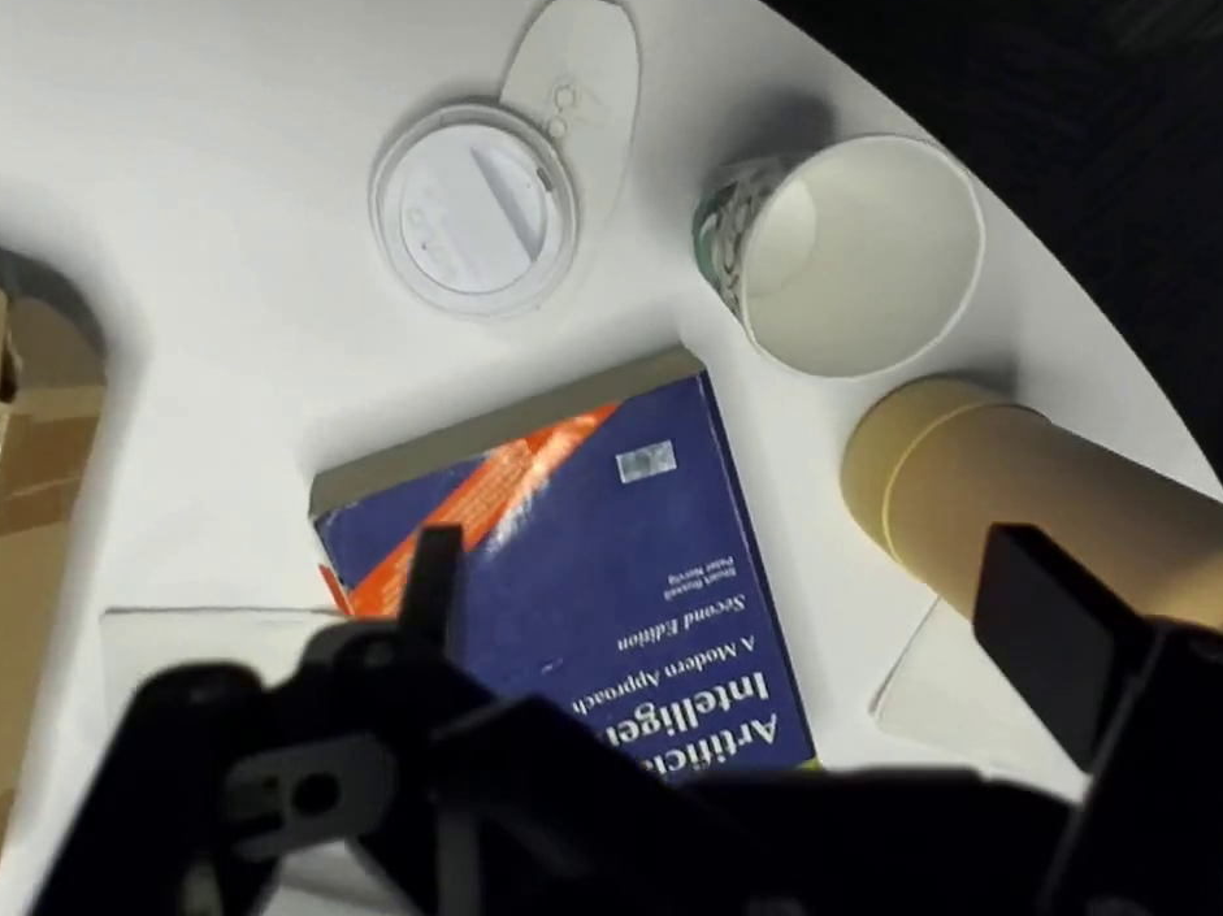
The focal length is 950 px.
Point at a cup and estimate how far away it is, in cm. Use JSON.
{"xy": [840, 238], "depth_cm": 41.2}
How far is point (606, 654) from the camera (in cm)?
45.3
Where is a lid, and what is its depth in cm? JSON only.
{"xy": [476, 203], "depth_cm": 41.4}
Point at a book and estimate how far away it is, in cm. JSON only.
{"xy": [615, 621], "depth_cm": 44.8}
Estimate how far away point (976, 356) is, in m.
0.482
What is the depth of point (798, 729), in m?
0.482
